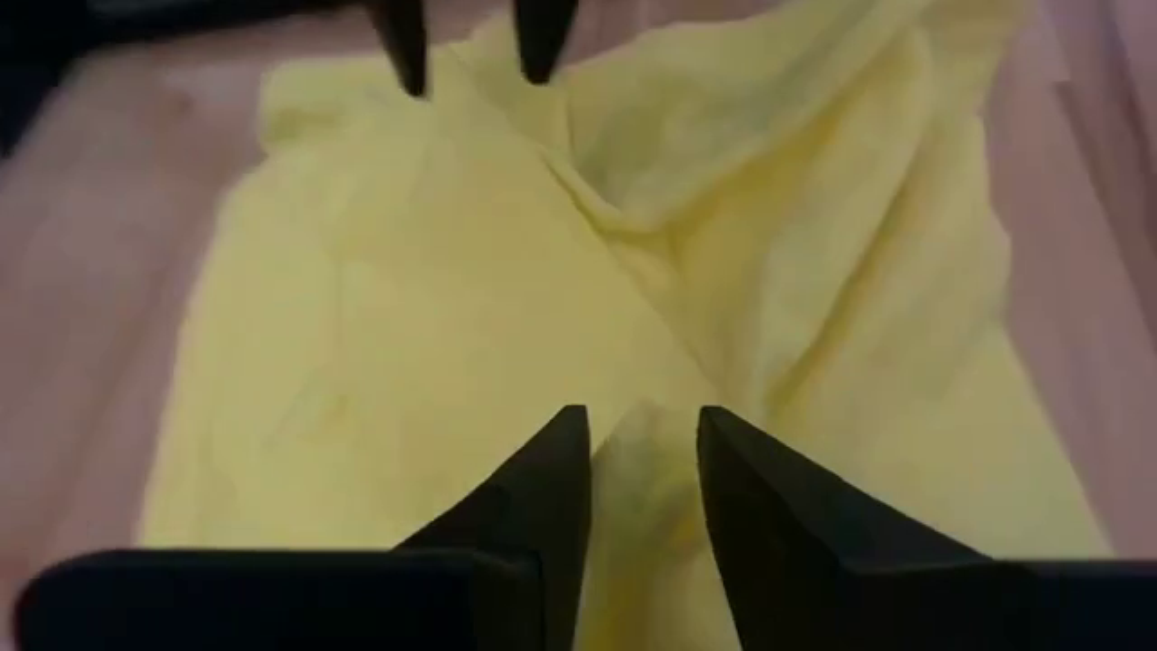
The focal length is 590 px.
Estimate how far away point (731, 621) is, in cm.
13.6
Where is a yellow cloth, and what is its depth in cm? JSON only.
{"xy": [631, 420], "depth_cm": 16.3}
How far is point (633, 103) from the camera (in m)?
0.211
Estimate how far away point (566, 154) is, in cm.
21.1
